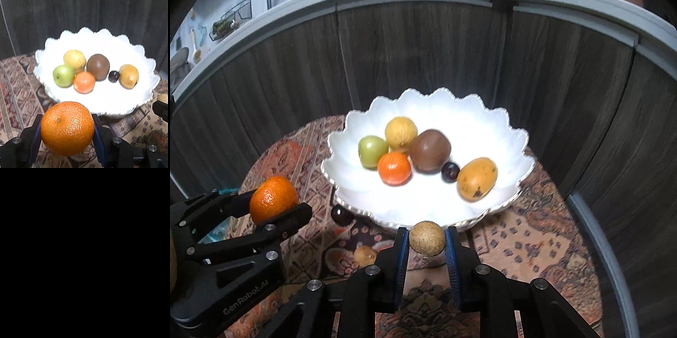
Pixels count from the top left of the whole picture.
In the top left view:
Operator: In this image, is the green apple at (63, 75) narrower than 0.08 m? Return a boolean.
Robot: true
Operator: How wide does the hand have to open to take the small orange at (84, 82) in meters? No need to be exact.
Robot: 0.04 m
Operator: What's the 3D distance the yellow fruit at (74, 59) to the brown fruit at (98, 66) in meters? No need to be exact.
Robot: 0.06 m
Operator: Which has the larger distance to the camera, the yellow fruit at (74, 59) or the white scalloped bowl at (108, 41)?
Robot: the white scalloped bowl
